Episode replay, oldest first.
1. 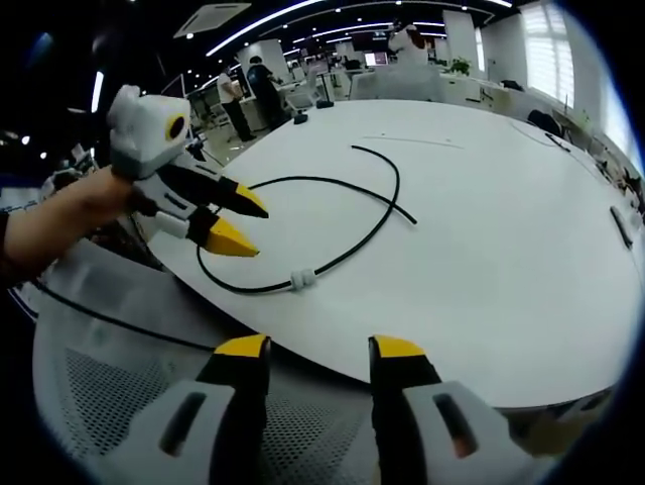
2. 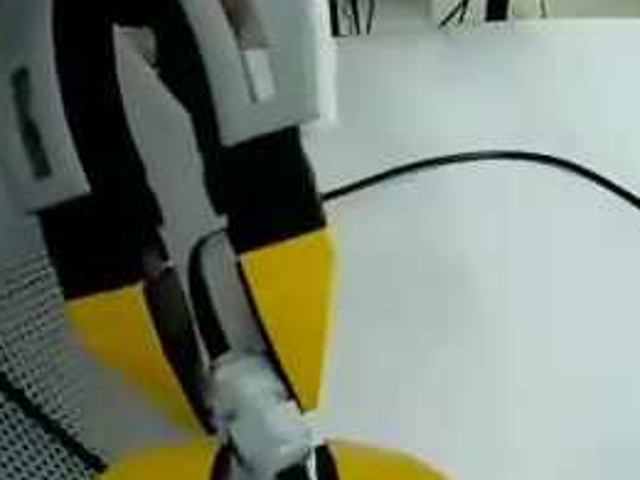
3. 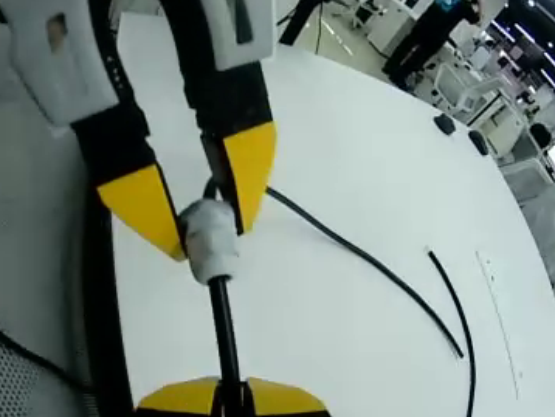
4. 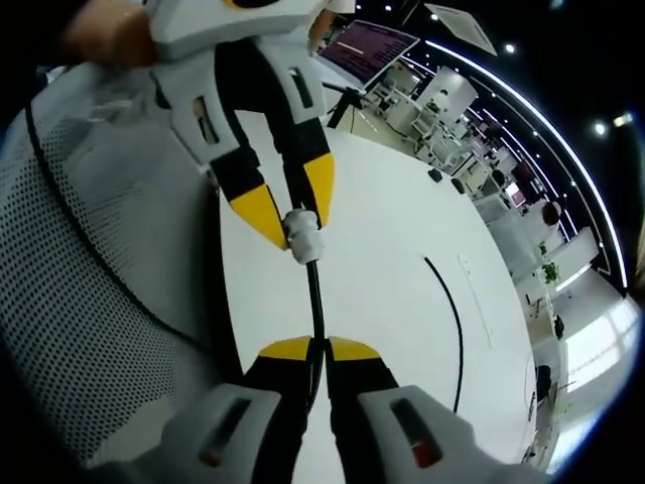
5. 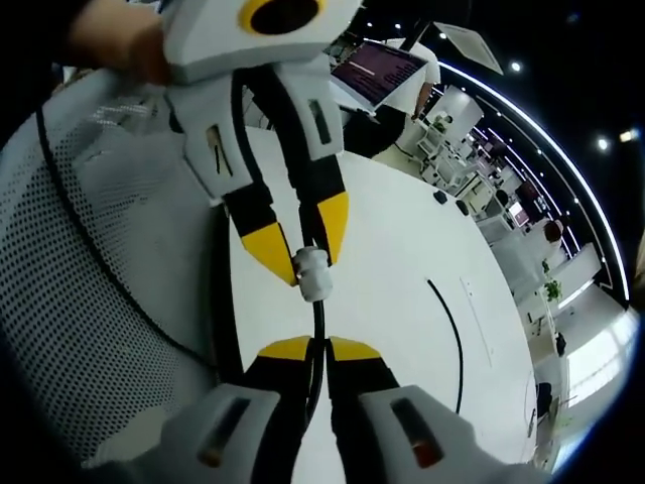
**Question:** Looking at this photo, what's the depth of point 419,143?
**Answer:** Approximately 141.3 in.

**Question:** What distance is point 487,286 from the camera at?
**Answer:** Point 487,286 sits about 23.4 in away.

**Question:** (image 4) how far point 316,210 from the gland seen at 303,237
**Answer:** I get 0.8 in.

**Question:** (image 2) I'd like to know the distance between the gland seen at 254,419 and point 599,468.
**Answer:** Approximately 9.4 in.

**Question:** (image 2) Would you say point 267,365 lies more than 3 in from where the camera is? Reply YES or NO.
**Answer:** YES

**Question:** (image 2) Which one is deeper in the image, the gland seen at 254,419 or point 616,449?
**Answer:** Point 616,449, it's more distant.

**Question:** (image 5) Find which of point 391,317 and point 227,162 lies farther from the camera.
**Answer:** Point 391,317 is further.

